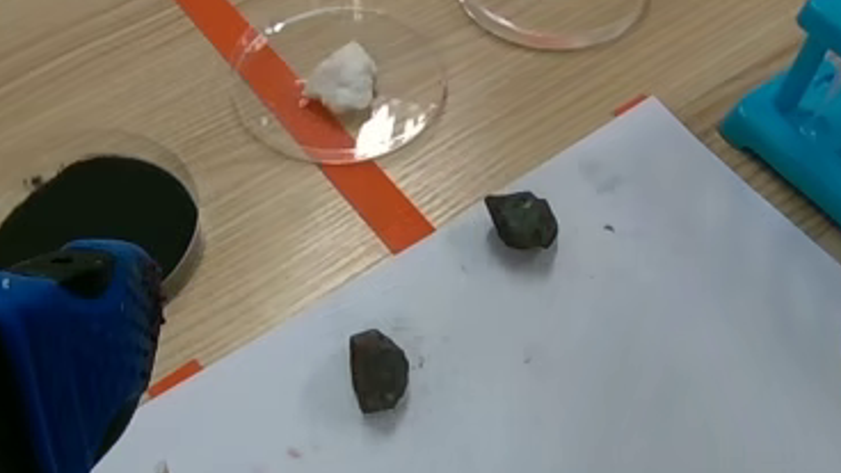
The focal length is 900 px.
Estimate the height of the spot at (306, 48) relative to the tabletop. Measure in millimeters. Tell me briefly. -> The spot at (306, 48) is 0 mm above the tabletop.
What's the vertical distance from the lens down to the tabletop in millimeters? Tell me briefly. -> The lens's height over the tabletop is 285 mm.
